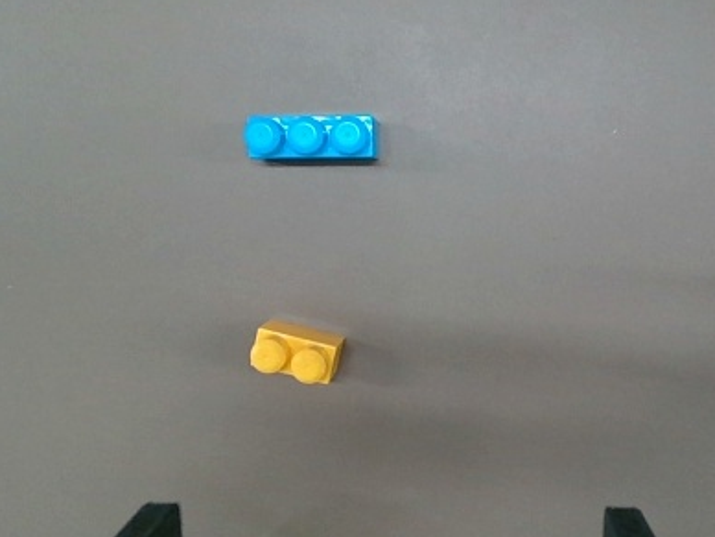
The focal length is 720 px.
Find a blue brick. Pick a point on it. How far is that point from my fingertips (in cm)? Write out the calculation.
Where the fingertips would meet: pixel (395, 521), depth ≈ 16.4 cm
Blue brick: pixel (277, 137), depth ≈ 52.3 cm
Forward = object depth − fingertip depth = 52.3 − 16.4 = 35.9 cm
Right of the fingertips ≈ -10.9 cm
Down from the fingertips ≈ -14.6 cm
Total distance = √(forward² + right² + down²) = √(35.9² + (-10.9)² + (-14.6)²) = 40.3 cm
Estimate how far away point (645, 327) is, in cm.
58.1
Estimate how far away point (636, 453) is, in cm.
59.1
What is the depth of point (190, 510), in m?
0.604
